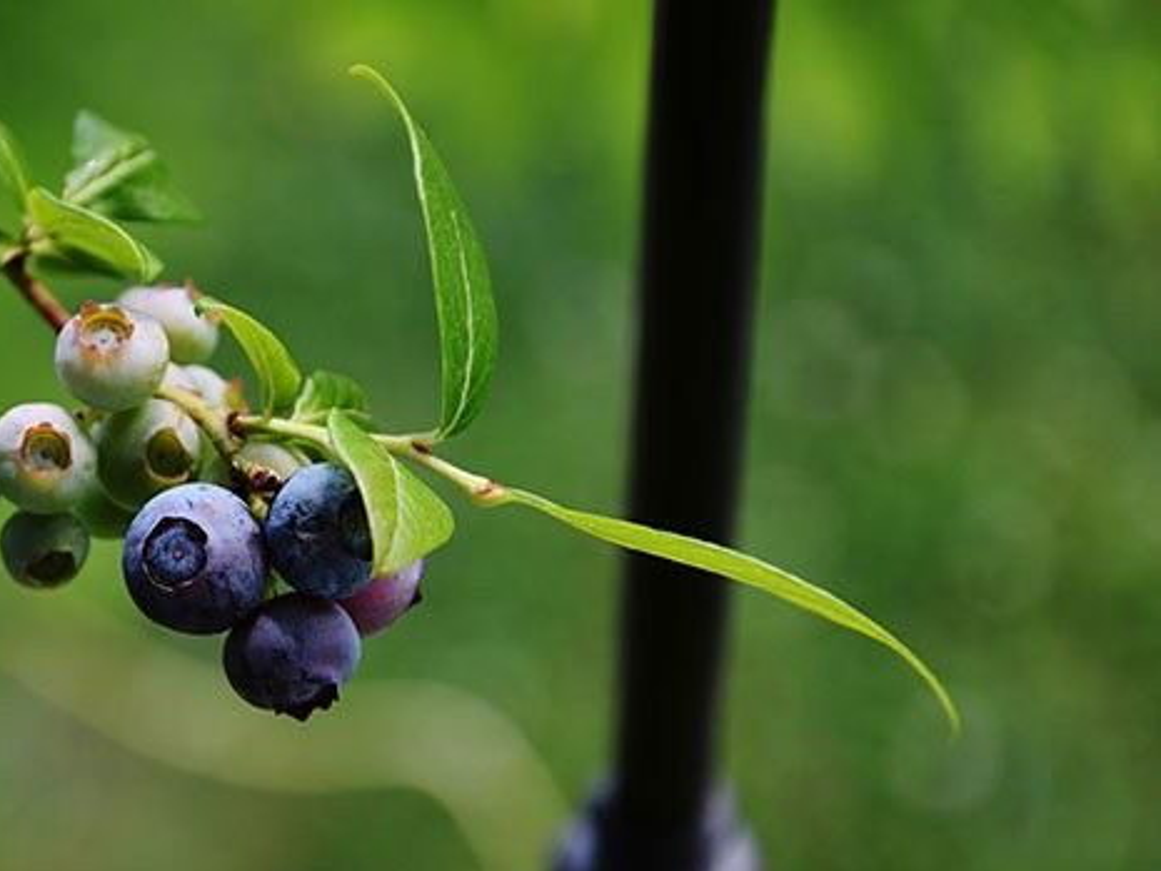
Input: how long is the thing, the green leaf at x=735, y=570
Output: 48 millimeters
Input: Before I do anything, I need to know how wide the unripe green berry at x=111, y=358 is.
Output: 11 millimeters
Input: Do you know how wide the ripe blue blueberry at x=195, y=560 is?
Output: 14 millimeters
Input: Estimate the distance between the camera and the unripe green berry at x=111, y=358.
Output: 357 millimeters
